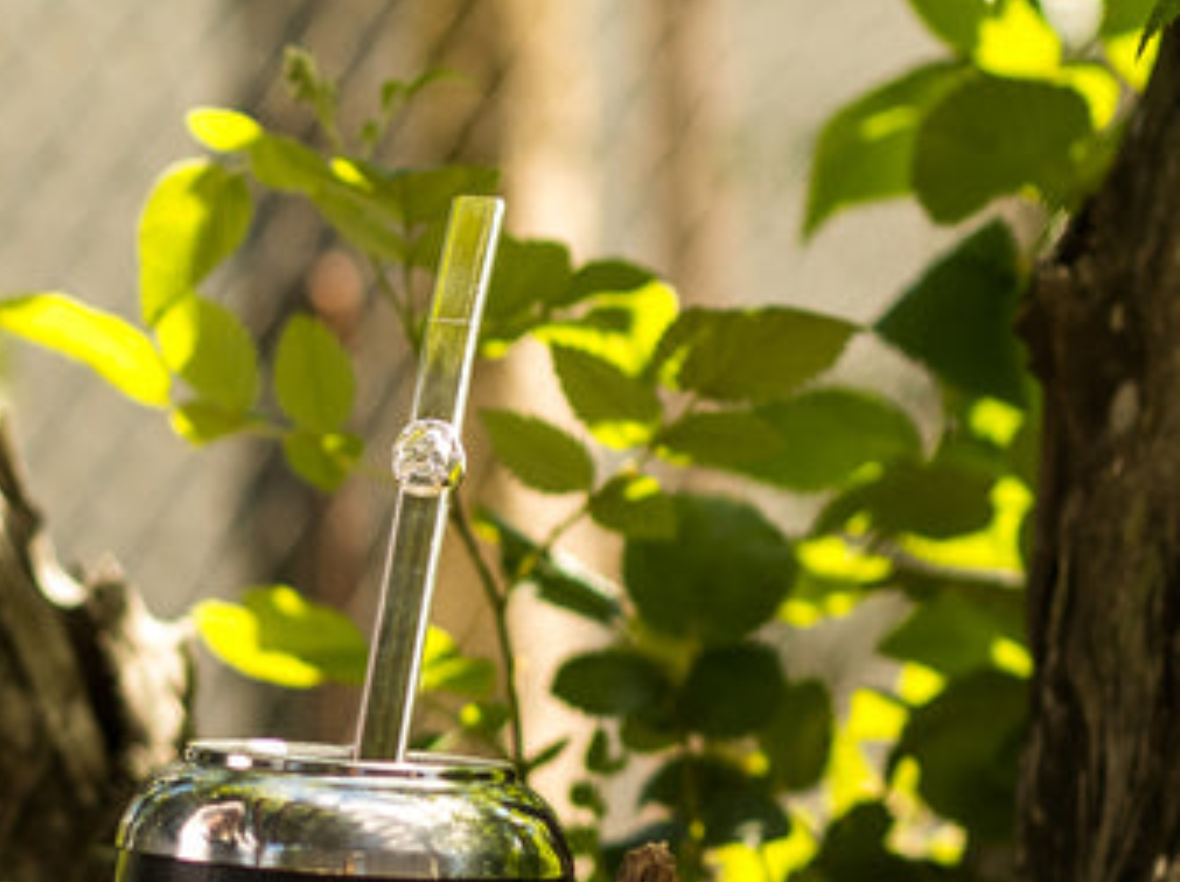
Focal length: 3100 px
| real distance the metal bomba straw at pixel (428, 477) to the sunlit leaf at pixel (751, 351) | 6.4 inches. |
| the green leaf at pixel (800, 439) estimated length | 2.7 inches. |
